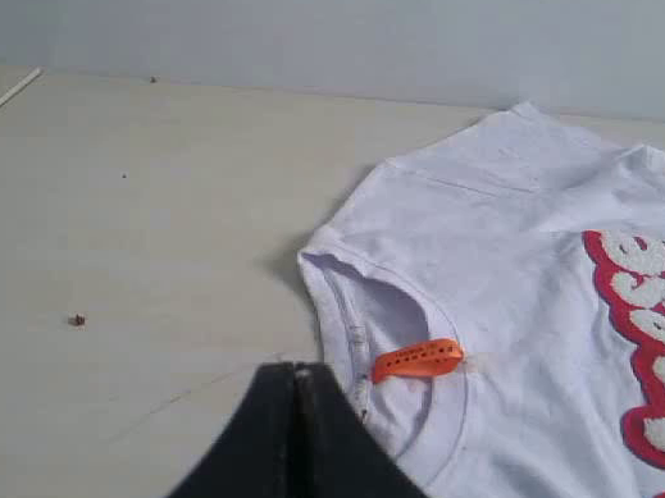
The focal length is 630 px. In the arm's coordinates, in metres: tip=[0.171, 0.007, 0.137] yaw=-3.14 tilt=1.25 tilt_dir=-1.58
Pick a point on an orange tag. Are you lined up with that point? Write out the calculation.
Orange tag: pixel (418, 360)
Going straight down, the gripper lands: below the picture
Error right in the picture ≈ 0.071 m
Error up in the picture ≈ 0.148 m
Picture right, in the arm's axes = (cos(yaw), sin(yaw)) = (cos(-3.14), sin(-3.14)) = (-1.000, -0.002)
Picture up, in the arm's axes = (-sin(yaw), cos(yaw)) = (0.002, -1.000)
Move = error right · picture right + error up · picture up = 0.071 · (-1.000, -0.002) + 0.148 · (0.002, -1.000) = (-0.071, -0.148) m
New position = tip + move = (0.171, 0.007) + (-0.071, -0.148) = (0.100, -0.141) m
Length of the move = √((-0.071)² + (-0.148)²) = 0.164 m
Lined up (within 0.02 m)? 0.164 ≥ 0.02, so no
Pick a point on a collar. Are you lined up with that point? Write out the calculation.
Collar: pixel (332, 302)
Going straight down, the gripper lands: below the picture
Error right in the picture ≈ 0.029 m
Error up in the picture ≈ 0.208 m
Picture right, in the arm's axes = (cos(yaw), sin(yaw)) = (cos(-3.14), sin(-3.14)) = (-1.000, -0.002)
Picture up, in the arm's axes = (-sin(yaw), cos(yaw)) = (0.002, -1.000)
Move = error right · picture right + error up · picture up = 0.029 · (-1.000, -0.002) + 0.208 · (0.002, -1.000) = (-0.029, -0.208) m
New position = tip + move = (0.171, 0.007) + (-0.029, -0.208) = (0.142, -0.201) m
Length of the move = √((-0.029)² + (-0.208)²) = 0.210 m
Lined up (within 0.02 m)? 0.210 ≥ 0.02, so no
